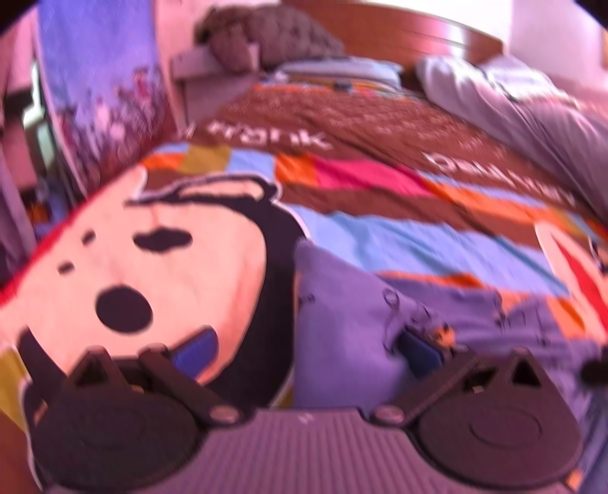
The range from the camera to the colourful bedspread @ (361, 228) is 240 mm.
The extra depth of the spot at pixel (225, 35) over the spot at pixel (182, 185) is 617 mm.
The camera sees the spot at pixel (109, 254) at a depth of 169 mm.
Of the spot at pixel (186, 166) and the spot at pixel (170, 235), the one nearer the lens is the spot at pixel (170, 235).
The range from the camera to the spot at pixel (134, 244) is 181 mm.
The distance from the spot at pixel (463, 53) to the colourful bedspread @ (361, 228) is 1819 mm.
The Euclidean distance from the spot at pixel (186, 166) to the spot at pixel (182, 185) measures 58 mm.
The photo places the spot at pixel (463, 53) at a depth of 1171 mm.
